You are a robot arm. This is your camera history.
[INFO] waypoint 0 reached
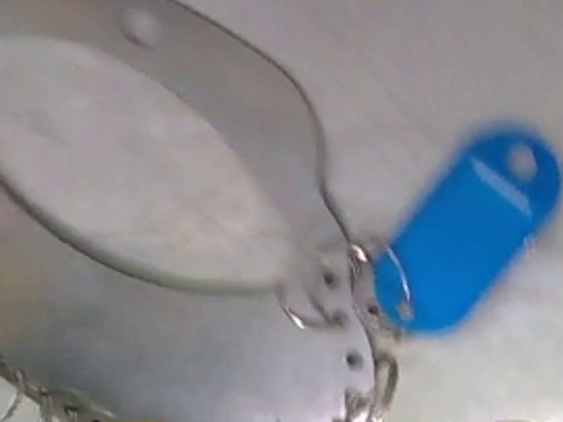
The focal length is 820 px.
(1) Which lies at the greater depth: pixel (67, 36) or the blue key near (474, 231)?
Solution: pixel (67, 36)
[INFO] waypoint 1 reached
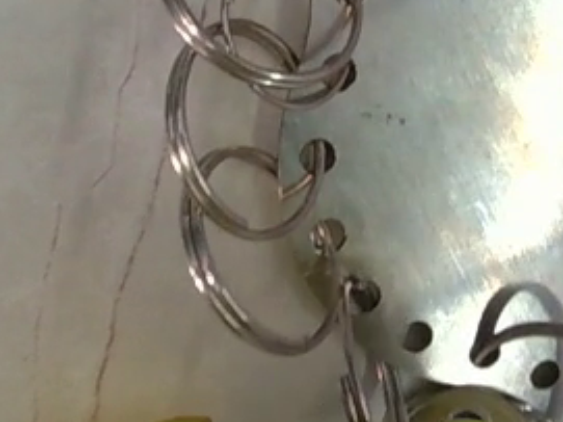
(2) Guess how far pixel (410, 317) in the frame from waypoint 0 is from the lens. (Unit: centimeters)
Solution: 17.9 cm
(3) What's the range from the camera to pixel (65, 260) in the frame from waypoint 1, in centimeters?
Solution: 9.2 cm
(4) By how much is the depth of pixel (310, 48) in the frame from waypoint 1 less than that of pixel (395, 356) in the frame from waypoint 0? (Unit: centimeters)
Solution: 9.2 cm
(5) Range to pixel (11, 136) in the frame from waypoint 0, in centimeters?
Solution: 22.0 cm
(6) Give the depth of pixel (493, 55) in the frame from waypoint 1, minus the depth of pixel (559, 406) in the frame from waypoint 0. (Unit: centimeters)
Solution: -7.2 cm
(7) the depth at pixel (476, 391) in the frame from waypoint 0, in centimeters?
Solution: 17.7 cm
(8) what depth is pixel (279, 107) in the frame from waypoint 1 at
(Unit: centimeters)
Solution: 9.3 cm
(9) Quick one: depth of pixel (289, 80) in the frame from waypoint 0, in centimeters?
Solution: 18.0 cm
